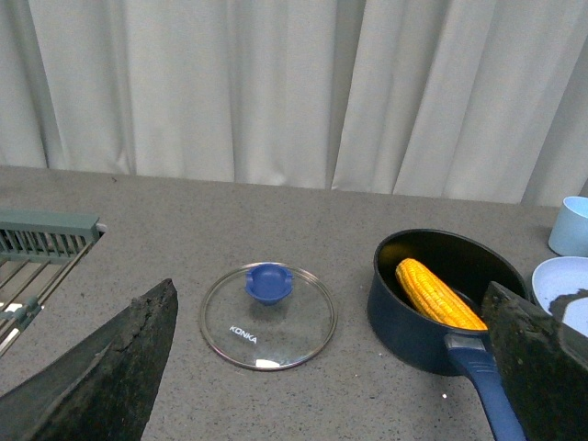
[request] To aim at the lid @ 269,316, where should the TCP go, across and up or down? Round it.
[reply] Left by 2 inches, then down by 10 inches.
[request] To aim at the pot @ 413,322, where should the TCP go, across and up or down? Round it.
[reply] Right by 4 inches, then down by 8 inches.
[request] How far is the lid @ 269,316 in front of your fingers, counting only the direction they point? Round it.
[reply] 10 inches.
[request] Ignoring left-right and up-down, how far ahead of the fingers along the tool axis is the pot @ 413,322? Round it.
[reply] 8 inches.
